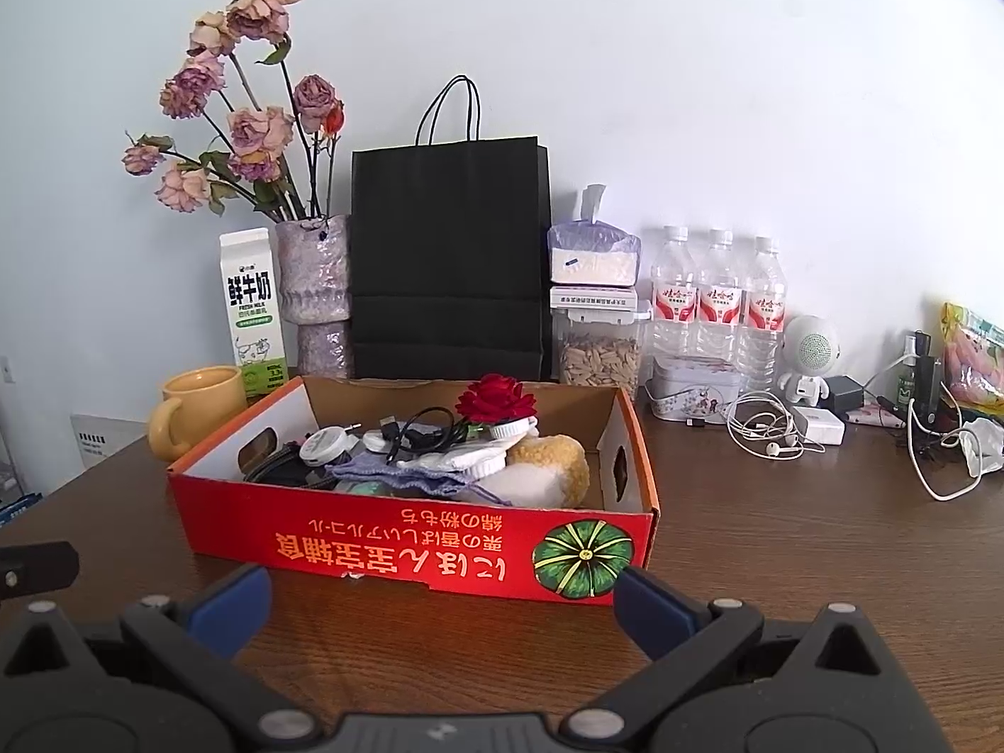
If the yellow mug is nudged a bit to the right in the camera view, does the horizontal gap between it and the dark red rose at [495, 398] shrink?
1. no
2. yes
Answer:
2.
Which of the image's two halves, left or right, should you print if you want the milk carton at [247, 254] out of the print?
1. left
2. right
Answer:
2.
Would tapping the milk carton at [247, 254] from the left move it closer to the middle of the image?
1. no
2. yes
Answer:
2.
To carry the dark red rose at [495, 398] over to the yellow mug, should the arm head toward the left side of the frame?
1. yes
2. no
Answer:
1.
